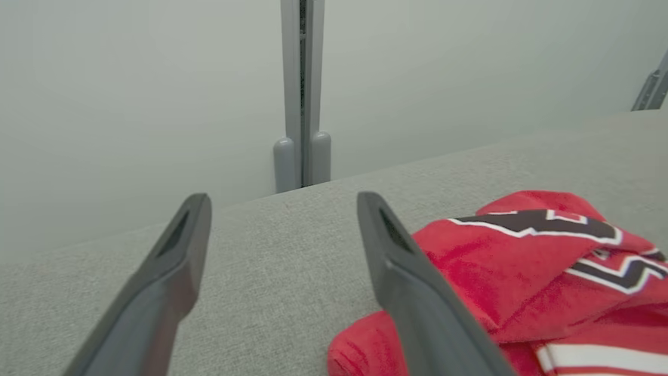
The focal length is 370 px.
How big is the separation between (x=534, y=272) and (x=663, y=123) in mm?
480

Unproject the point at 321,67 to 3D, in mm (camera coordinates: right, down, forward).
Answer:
(-19, -200, 610)

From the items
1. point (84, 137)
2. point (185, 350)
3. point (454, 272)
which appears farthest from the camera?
point (84, 137)

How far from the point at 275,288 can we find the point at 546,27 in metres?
0.779

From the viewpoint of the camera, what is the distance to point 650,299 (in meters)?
0.185

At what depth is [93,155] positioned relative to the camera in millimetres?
529

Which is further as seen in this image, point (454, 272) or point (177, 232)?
point (454, 272)

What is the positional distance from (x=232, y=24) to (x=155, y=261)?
1.653 ft

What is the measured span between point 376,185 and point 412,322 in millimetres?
301

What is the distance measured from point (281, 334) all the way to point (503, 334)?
0.121 meters

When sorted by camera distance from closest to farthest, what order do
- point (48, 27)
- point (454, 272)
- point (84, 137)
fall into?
point (454, 272), point (48, 27), point (84, 137)

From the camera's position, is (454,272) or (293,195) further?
(293,195)

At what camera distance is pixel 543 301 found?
18.5cm

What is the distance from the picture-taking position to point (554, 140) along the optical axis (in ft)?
1.487

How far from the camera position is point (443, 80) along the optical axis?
0.732m

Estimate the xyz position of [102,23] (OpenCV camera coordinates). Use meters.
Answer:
(-0.297, -0.211, 0.429)

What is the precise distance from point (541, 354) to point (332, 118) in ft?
1.774

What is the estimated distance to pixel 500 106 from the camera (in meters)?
0.843

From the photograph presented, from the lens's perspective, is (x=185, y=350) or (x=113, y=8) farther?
(x=113, y=8)

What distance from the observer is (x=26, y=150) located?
1.578 feet

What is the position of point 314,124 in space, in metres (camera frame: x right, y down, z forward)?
(-0.035, -0.113, 0.673)

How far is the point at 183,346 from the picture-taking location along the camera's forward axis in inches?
8.83

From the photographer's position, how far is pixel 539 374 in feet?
0.636
